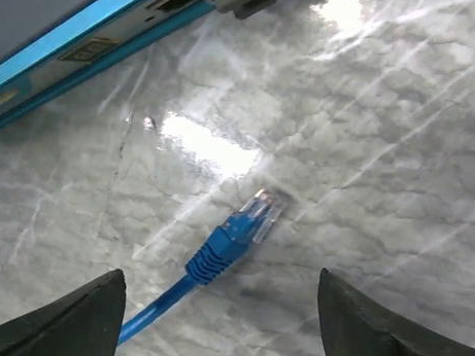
> how far left or right do the fingers have to go to be in line with the blue plug
Answer in m. Leave out the unit. Count right as positive.
0.009
